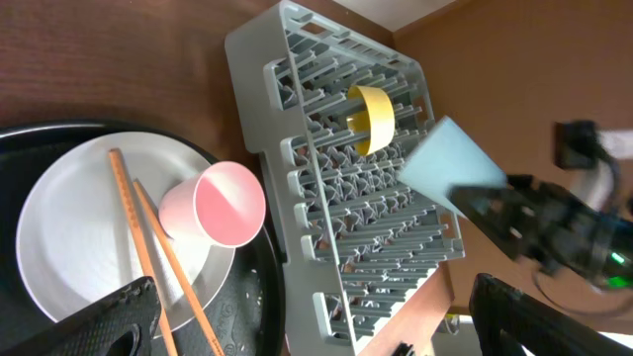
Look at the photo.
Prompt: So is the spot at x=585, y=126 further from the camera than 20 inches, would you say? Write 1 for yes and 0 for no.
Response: 0

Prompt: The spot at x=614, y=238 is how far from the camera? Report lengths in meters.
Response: approx. 0.260 meters

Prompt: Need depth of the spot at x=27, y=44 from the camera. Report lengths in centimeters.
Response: approx. 26.7 centimeters

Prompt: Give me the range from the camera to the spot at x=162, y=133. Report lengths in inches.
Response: approx. 12.4 inches

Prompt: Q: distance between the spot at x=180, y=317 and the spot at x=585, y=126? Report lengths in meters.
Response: approx. 0.396 meters

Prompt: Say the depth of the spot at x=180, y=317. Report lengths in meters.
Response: approx. 0.302 meters

